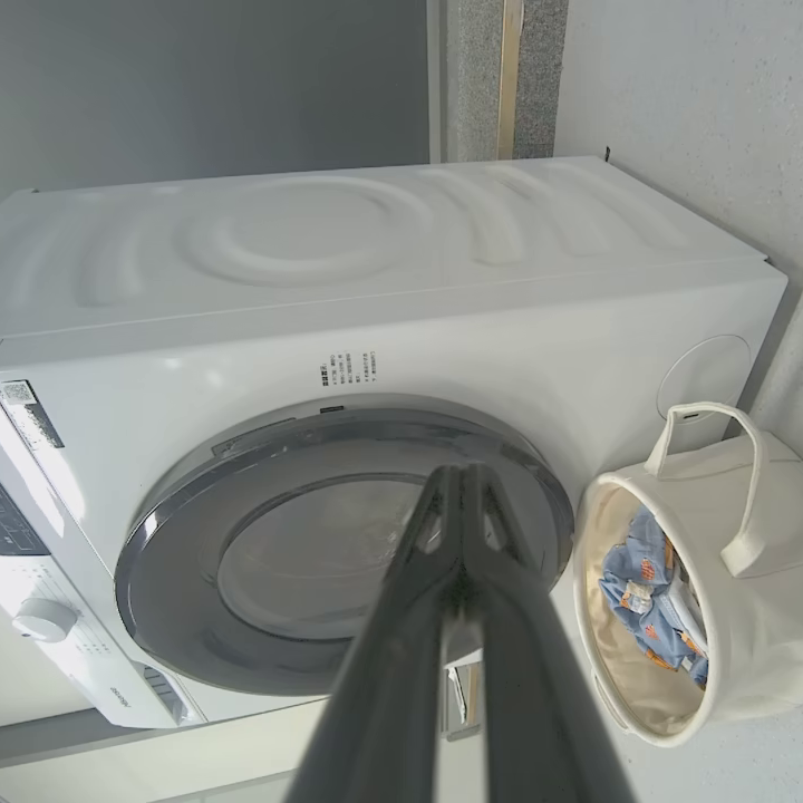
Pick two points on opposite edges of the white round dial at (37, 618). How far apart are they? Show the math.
Real size ≈ 4.9 cm
Endpoints: (18, 612), (70, 628)
Apparent size = √((70 − 18)² + (628 − 612)²) = 54 px
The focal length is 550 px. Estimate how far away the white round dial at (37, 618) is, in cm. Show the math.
Distance = focal length × real size / apparent size = 550 × 4.9 / 54 = 49.9 cm
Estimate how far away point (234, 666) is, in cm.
59.7
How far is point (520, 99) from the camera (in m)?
0.740
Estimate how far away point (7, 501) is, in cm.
43.9
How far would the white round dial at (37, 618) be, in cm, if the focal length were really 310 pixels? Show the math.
Distance = focal length × real size / apparent size = 310 × 4.9 / 54 = 28.1 cm
